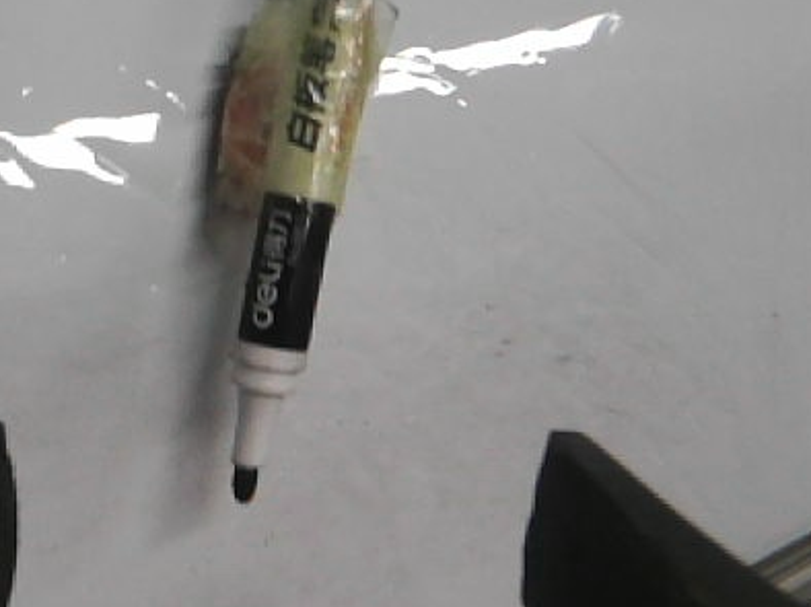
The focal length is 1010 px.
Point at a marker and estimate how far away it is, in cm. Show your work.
Location: (318, 105)
Endpoints: (272, 131), (351, 146)
Size in pixels = sqrt((351 - 272)**2 + (146 - 131)**2) = 80 px
Physical size ~ 1.6 cm
Depth = focal length * physical size / size in pixels = 1010 * 1.6 / 80 = 20.2 cm
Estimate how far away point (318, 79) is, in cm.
18.7
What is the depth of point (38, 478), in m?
0.20
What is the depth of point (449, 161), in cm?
23.2
